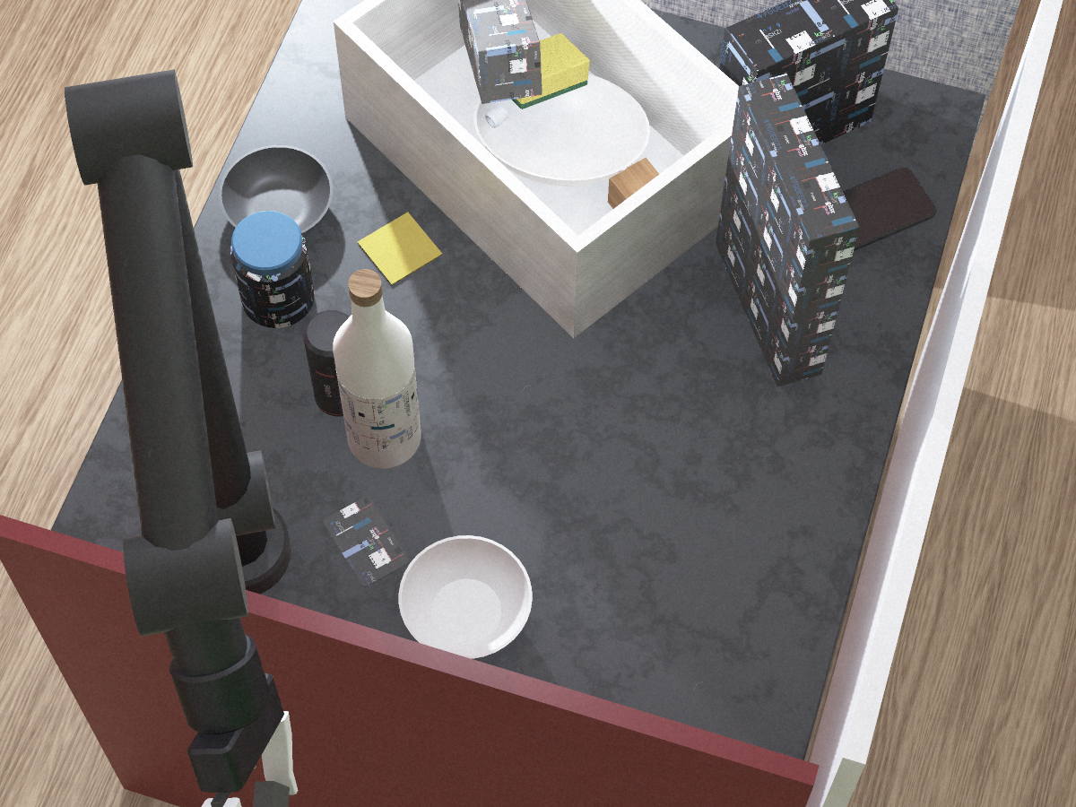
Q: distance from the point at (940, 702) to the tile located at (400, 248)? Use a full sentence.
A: The segment joining the point at (940, 702) and the tile located at (400, 248) has a length of 3.2 ft.
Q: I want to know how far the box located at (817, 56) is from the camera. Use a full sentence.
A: The distance from the camera to the box located at (817, 56) is 7.2 ft.
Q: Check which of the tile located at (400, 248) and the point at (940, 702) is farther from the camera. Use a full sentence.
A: When the tile located at (400, 248) and the point at (940, 702) are compared by camera distance, the farther is the point at (940, 702).
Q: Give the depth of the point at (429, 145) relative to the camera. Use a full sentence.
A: The camera sees the point at (429, 145) at a depth of 7.3 ft.
